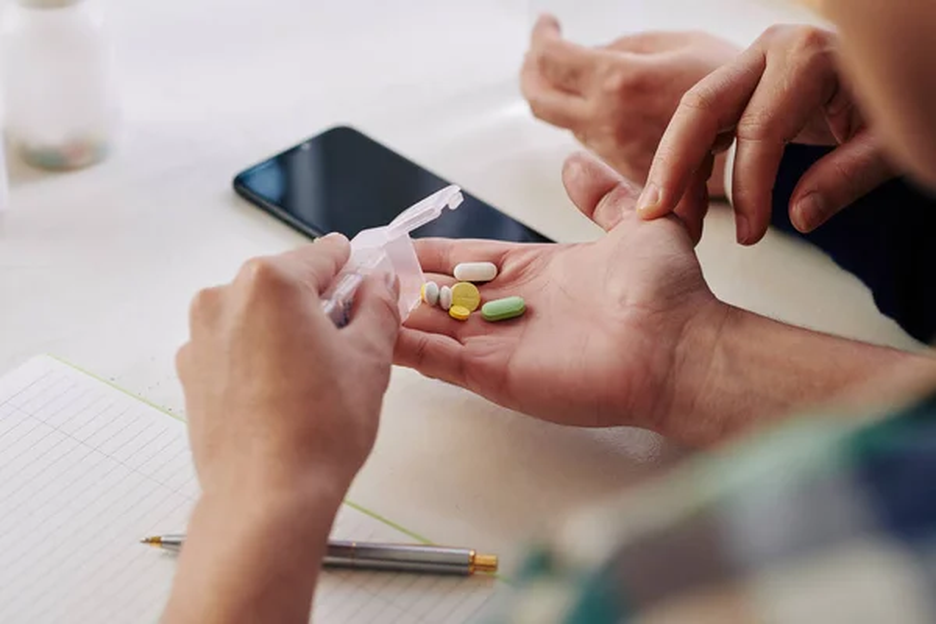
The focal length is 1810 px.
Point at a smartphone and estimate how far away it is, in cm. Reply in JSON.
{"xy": [362, 192], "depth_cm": 84.3}
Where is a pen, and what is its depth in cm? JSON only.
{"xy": [381, 557], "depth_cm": 65.8}
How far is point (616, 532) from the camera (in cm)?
46.0
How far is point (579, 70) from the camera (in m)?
0.888
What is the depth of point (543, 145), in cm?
90.7
